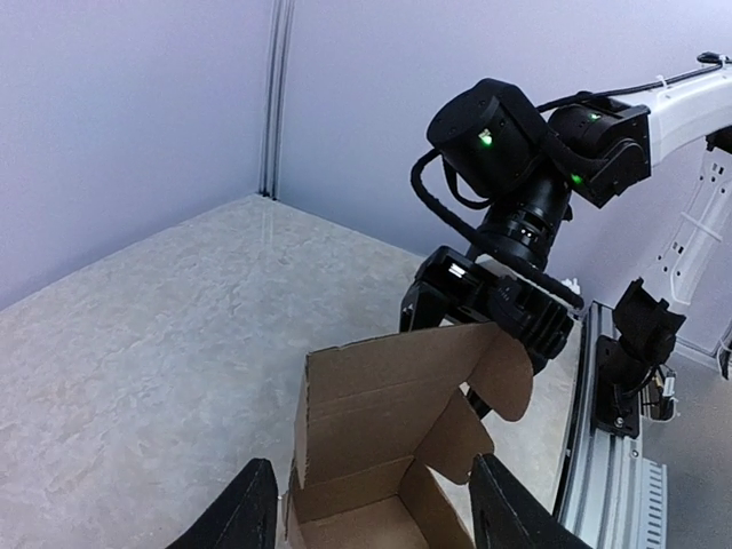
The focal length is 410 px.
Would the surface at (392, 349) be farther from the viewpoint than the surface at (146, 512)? no
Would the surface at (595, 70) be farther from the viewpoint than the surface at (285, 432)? yes
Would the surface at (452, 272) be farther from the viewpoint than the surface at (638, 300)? no
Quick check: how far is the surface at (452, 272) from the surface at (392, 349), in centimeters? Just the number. 9.4
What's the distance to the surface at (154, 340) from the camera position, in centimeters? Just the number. 44.0
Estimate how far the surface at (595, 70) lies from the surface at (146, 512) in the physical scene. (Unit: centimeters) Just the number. 78.7
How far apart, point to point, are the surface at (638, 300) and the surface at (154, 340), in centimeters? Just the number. 58.8
